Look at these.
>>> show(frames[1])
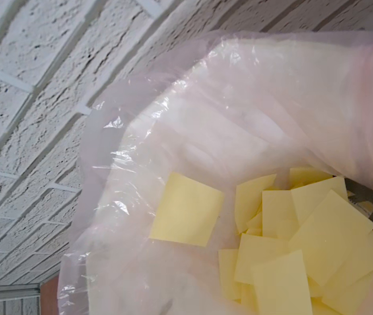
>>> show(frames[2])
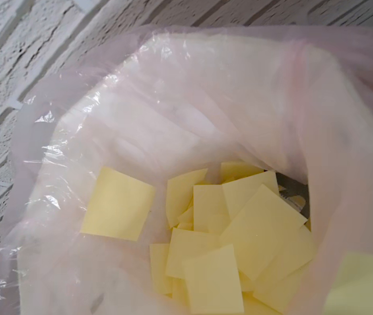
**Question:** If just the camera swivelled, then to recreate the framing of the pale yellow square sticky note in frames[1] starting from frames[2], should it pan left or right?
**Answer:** left

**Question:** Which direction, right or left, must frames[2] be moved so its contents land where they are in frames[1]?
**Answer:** right

